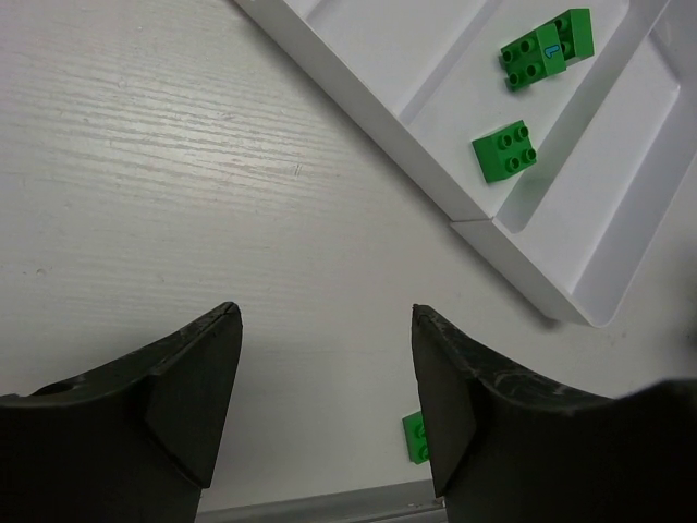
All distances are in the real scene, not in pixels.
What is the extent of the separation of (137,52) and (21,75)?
0.053m

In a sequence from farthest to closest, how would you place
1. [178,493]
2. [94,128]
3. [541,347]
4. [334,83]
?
[541,347] > [334,83] > [94,128] > [178,493]

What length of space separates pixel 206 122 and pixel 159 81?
1.19 inches

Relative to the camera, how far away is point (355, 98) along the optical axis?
242mm

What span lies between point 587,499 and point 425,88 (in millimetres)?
275

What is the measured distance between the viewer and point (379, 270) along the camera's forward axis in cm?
28.0

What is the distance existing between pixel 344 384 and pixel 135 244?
14.9cm

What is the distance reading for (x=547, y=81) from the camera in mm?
324

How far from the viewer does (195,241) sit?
234 mm

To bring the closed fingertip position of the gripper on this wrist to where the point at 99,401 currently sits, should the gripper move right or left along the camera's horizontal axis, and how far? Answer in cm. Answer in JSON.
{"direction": "left", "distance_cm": 3.2}

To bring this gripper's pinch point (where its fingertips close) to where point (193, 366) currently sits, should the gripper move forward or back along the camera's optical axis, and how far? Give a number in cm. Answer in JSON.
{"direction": "back", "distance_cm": 4.6}

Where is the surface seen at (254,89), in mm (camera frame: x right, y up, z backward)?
(-49, 100, -242)

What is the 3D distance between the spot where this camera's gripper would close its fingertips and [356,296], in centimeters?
12.6

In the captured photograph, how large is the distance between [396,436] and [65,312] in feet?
0.705

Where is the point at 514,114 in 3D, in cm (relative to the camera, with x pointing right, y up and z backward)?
(12.9, 11.1, -31.3)

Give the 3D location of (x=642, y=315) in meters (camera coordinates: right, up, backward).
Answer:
(0.279, -0.046, -0.391)

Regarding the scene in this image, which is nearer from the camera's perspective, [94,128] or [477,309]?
[94,128]

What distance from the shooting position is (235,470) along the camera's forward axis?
25.0 cm

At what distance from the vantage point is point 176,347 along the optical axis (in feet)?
0.331

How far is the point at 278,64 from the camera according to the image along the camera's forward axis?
24.6 centimetres

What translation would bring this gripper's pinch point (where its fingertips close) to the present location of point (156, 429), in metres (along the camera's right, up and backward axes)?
(-0.031, -0.015, 0.067)

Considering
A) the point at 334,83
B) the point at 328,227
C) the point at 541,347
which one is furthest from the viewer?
the point at 541,347

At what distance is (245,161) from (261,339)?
103mm

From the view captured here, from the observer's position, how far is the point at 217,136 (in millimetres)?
235

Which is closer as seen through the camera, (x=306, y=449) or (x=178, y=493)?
(x=178, y=493)

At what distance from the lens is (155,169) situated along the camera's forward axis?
0.224 m

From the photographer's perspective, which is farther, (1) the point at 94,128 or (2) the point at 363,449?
(2) the point at 363,449
